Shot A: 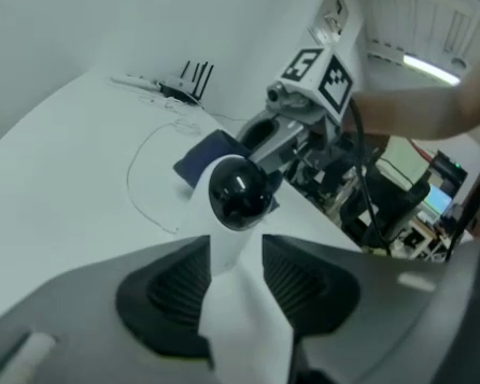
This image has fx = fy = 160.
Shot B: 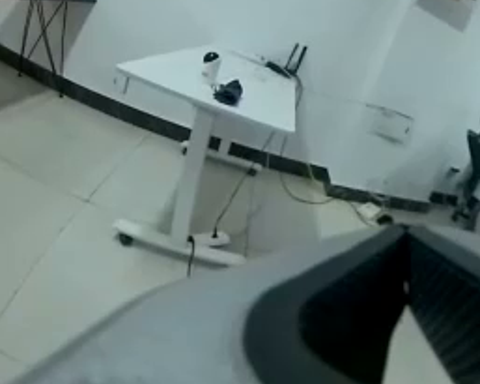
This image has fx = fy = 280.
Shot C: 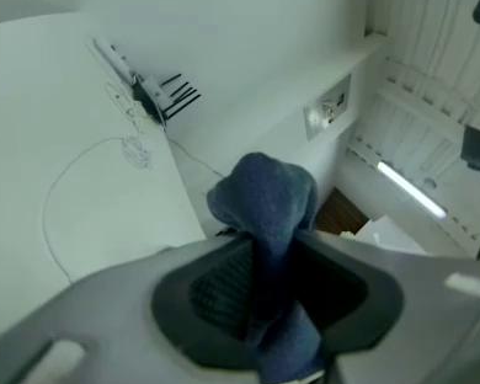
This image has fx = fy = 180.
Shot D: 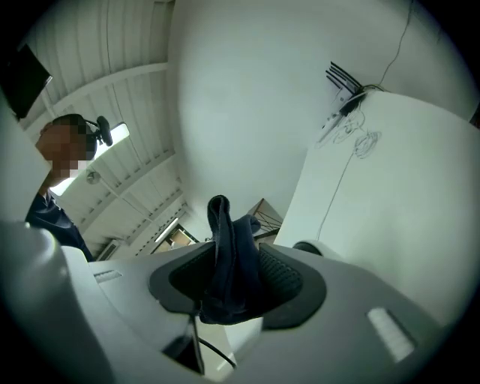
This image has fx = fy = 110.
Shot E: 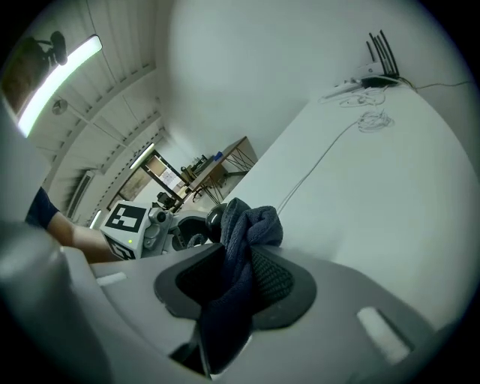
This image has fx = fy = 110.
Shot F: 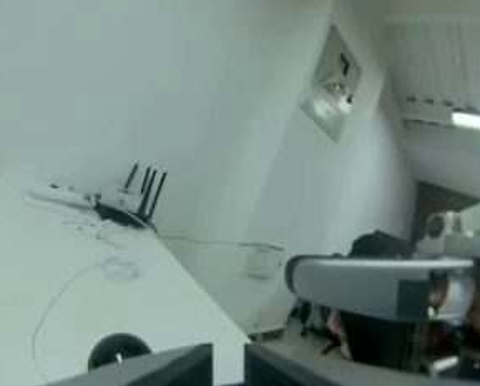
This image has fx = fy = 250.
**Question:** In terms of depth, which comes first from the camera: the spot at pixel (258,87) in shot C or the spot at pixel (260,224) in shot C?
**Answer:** spot at pixel (260,224) in shot C

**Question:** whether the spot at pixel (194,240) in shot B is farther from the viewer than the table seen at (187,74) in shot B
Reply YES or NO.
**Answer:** YES

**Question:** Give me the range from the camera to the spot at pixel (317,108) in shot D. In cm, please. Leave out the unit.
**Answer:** 62.5

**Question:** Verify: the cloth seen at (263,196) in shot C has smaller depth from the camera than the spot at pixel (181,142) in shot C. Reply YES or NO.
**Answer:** YES

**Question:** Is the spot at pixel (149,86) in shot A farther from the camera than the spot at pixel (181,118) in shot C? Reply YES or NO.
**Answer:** NO

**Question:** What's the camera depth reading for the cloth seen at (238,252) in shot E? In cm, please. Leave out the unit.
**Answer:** 9.5

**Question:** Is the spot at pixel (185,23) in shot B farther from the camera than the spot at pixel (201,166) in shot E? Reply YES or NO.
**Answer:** NO

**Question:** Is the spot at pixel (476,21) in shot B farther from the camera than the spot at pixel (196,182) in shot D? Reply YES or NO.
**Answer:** NO

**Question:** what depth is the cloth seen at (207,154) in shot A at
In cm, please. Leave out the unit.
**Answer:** 16.4

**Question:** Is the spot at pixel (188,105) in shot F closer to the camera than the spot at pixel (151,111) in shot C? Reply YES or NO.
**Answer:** NO

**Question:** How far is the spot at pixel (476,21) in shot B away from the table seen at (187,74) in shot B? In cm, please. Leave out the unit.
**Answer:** 196.1

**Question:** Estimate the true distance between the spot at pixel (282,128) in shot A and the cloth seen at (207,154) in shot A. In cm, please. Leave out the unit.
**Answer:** 8.8

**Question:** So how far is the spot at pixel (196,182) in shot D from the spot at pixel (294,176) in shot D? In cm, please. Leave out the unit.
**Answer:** 207.4

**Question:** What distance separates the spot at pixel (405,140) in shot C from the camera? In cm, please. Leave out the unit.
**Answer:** 190.0

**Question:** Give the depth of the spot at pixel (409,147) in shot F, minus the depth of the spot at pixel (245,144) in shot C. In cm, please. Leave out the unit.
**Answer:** 198.8

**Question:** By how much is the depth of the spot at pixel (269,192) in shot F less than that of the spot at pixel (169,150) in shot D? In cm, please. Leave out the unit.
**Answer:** 84.2

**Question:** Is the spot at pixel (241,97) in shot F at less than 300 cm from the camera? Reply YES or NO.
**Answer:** YES

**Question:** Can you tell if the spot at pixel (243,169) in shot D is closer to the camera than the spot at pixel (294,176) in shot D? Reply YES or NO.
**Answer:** NO

